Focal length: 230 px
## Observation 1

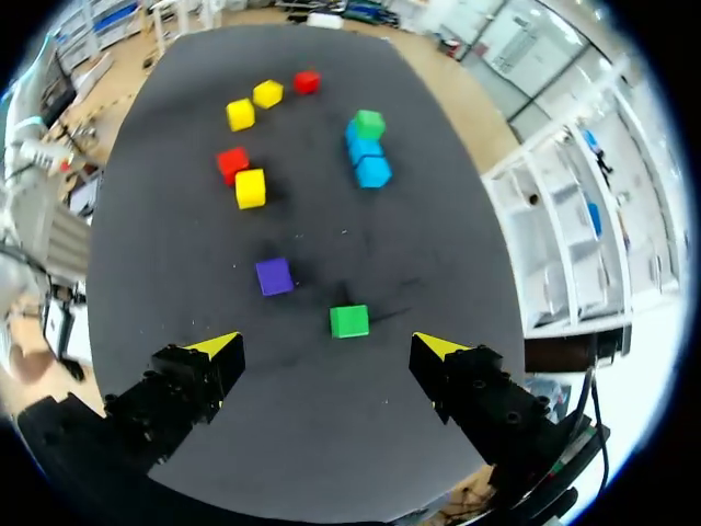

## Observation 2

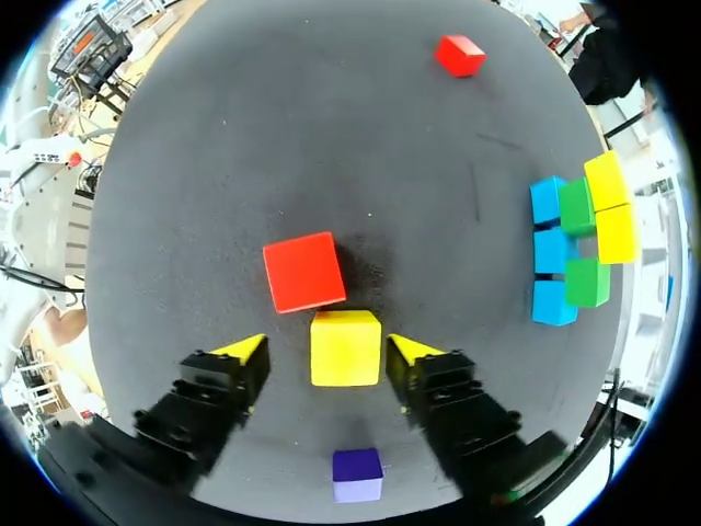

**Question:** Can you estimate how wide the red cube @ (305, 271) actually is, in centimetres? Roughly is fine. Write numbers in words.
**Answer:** Three centimetres.

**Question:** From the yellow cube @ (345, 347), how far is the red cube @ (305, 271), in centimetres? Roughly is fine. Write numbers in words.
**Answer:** Four centimetres.

